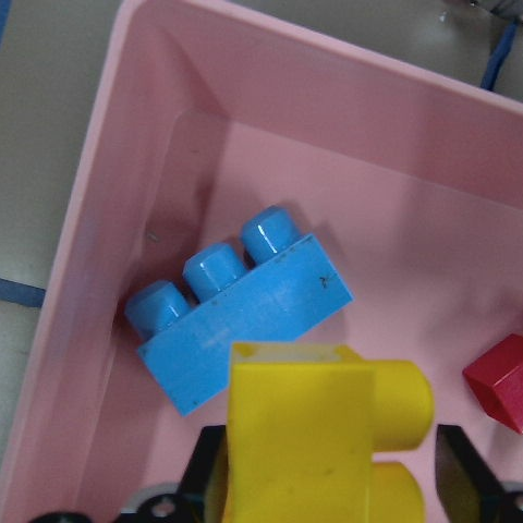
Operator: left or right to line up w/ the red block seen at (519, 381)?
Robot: Right
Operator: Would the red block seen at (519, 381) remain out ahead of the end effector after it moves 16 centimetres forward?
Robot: No
